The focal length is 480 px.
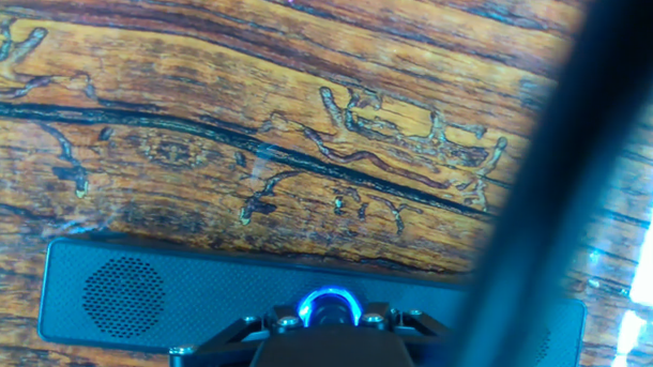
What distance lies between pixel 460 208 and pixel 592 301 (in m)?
0.124

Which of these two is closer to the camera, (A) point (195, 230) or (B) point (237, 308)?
(B) point (237, 308)

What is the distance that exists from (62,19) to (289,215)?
188mm

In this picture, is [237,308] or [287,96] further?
[287,96]

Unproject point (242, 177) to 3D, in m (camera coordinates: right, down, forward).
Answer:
(-0.056, -0.004, 0.325)

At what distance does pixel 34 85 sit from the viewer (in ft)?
1.014

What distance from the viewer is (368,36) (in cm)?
32.2

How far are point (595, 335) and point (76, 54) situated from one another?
41.1 centimetres

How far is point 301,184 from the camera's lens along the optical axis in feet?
1.079

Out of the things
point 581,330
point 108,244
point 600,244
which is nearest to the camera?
point 108,244

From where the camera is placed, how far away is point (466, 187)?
0.339 metres

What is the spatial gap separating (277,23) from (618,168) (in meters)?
0.261

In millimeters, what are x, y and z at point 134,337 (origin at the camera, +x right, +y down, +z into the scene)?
(-107, 86, 272)

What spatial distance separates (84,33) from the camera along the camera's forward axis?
30.8 cm

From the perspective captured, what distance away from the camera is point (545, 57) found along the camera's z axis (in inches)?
13.11

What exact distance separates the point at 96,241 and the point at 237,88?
126mm

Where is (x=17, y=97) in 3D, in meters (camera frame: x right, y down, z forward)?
(-0.195, -0.054, 0.309)

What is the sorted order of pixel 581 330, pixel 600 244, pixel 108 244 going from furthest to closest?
1. pixel 600 244
2. pixel 581 330
3. pixel 108 244

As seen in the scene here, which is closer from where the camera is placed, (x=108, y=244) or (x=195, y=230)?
(x=108, y=244)

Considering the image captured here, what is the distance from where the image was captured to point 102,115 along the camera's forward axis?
314 millimetres

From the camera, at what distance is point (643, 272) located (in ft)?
1.167

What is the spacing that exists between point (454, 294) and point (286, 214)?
0.121 m

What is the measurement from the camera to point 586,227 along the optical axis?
13.73 inches
